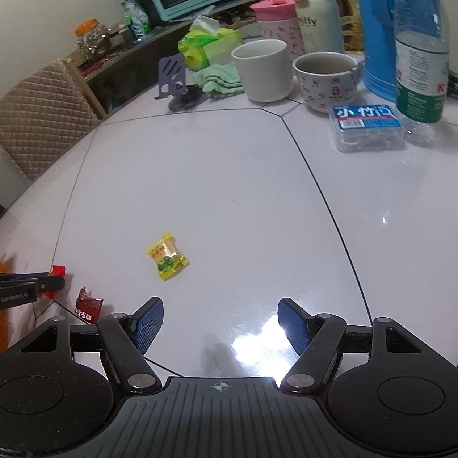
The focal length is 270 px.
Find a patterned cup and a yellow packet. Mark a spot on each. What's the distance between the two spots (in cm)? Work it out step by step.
Patterned cup: at (326, 80), depth: about 26.9 cm
Yellow packet: at (167, 256), depth: about 26.5 cm
Difference across the image: about 27.6 cm
Depth difference = 26.9 - 26.5 = 0.4 cm
Distance = sqrt(difference across the image^2 + depth difference^2) = sqrt(27.6^2 + 0.4^2) = 27.6 cm
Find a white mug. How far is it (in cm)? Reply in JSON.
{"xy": [264, 68], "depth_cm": 32.4}
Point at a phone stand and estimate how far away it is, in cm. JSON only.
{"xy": [173, 77], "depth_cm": 41.3}
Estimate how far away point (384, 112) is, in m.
0.26
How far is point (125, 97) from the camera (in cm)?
118.8
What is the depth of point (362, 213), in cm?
23.8
